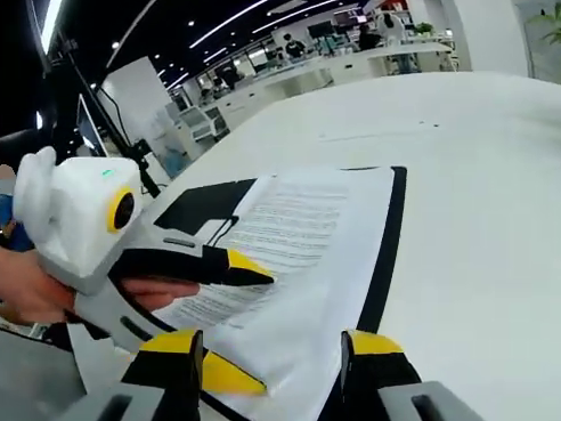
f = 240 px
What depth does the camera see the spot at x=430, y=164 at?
Approximately 266mm.

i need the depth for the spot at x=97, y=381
Approximately 180mm.

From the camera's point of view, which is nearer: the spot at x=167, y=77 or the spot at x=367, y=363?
The spot at x=367, y=363.

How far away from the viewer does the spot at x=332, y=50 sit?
Approximately 4551mm.

